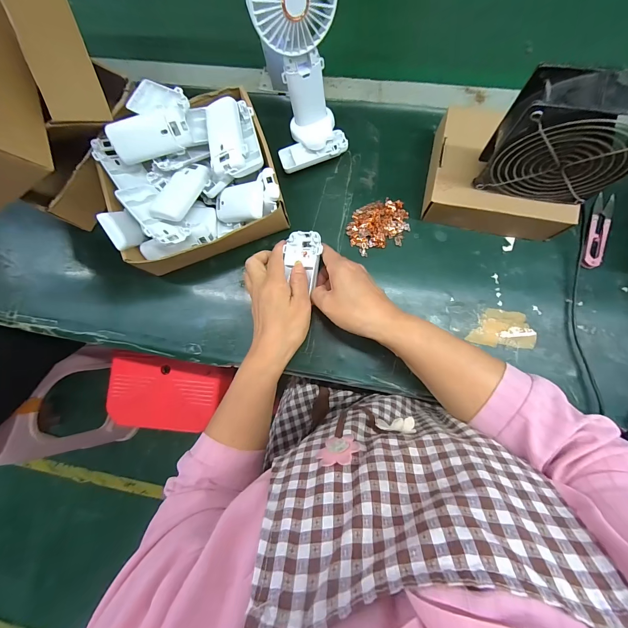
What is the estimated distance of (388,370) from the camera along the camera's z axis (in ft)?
1.240

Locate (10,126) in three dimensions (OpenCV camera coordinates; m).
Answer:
(-0.296, -0.183, 0.284)

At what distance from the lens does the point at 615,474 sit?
0.228 meters

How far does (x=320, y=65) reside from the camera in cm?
34.9

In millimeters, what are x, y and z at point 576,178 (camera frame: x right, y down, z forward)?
(261, -135, 290)

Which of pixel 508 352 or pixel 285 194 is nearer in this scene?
pixel 508 352

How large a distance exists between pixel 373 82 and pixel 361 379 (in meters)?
0.422

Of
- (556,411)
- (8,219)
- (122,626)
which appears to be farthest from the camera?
(8,219)

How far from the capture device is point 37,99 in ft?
1.051

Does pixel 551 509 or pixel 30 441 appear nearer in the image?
pixel 551 509

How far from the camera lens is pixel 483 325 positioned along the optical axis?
1.224ft

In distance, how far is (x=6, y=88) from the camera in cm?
29.2

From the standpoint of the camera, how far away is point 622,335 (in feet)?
1.176

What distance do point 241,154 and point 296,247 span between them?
0.126 meters

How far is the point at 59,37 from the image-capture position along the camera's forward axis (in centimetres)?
30.9

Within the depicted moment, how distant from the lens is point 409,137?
0.411 m

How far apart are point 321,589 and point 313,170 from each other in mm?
443

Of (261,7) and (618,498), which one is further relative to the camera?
(261,7)

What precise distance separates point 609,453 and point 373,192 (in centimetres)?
36.8

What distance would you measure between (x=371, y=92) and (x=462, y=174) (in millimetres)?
197

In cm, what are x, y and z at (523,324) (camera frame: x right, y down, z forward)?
(26.5, 1.4, 36.8)

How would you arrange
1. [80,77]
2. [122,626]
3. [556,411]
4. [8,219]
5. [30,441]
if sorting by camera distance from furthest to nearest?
[30,441]
[8,219]
[80,77]
[556,411]
[122,626]

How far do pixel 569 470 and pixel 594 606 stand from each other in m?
0.116
